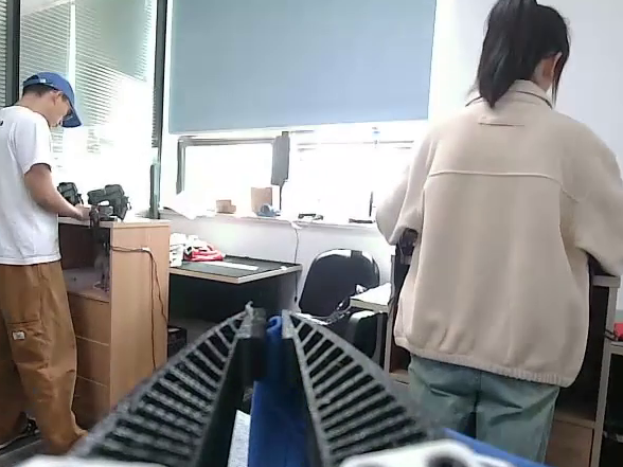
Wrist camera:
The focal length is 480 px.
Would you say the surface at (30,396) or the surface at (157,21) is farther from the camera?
the surface at (157,21)
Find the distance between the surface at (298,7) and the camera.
around 2.61 m
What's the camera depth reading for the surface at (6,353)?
around 1.78 m
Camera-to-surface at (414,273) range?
around 1.21 m
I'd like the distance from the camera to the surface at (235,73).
around 2.84 m
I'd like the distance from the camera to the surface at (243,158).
around 2.93 m
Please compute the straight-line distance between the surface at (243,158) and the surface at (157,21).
around 1.10 m
